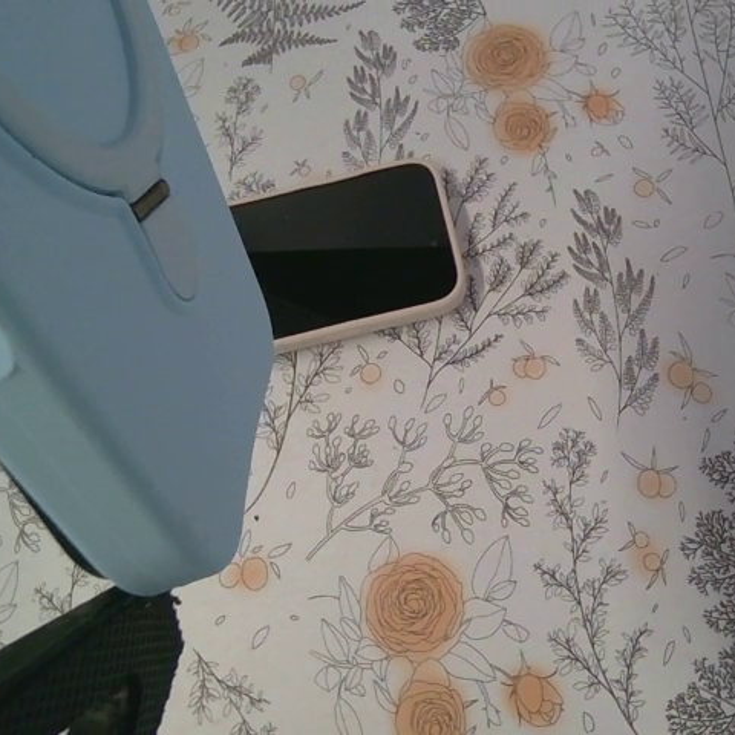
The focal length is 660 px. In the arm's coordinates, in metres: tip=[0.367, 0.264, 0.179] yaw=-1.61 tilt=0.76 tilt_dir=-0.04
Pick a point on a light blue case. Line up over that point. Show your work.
Light blue case: at (69, 302)
Going straight down, the gripper lands at: (486, 597)
Error right in the picture ≈ -0.043 m
Error up in the picture ≈ 0.031 m
Picture right, in the arm's axes = (cos(yaw), sin(yaw)) = (cos(-1.61), sin(-1.61)) = (-0.039, -0.999)
Picture up, in the arm's axes = (-sin(yaw), cos(yaw)) = (0.999, -0.039)
Move = error right × picture right + error up × picture up = -0.043 × (-0.039, -0.999) + 0.031 × (0.999, -0.039) = (0.033, 0.042) m
Target = tip + move = (0.367, 0.264) + (0.033, 0.042) = (0.400, 0.306) m
Length of the move = √(0.033² + 0.042²) = 0.053 m
Already lined up (within 0.02 m)? 0.053 ≥ 0.02, so no
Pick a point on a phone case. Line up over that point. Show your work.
Phone case: at (438, 307)
Going straight down, the gripper lands at: (486, 597)
Error right in the picture ≈ -0.019 m
Error up in the picture ≈ 0.117 m
Picture right, in the arm's axes = (cos(yaw), sin(yaw)) = (cos(-1.61), sin(-1.61)) = (-0.039, -0.999)
Picture up, in the arm's axes = (-sin(yaw), cos(yaw)) = (0.999, -0.039)
Move = error right × picture right + error up × picture up = -0.019 × (-0.039, -0.999) + 0.117 × (0.999, -0.039) = (0.118, 0.014) m
Target = tip + move = (0.367, 0.264) + (0.118, 0.014) = (0.485, 0.278) m
Length of the move = √(0.118² + 0.014²) = 0.119 m
Already lined up (within 0.02 m)? 0.119 ≥ 0.02, so no
